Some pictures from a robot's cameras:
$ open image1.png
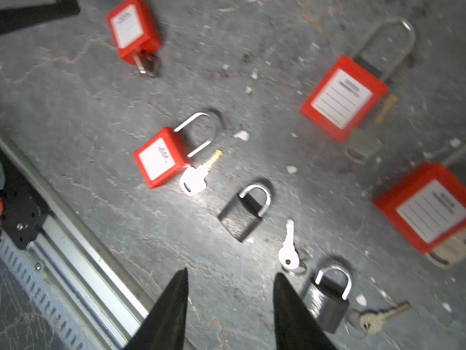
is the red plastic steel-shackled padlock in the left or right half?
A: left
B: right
B
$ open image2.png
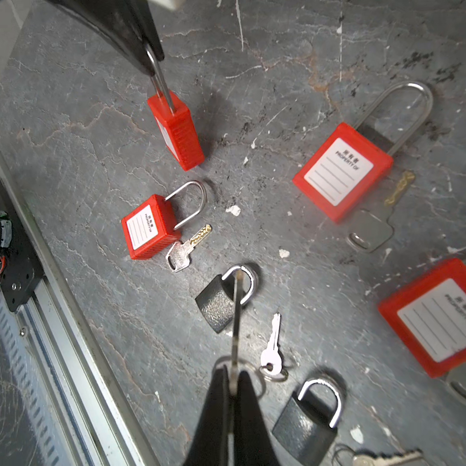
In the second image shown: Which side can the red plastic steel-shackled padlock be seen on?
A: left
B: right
B
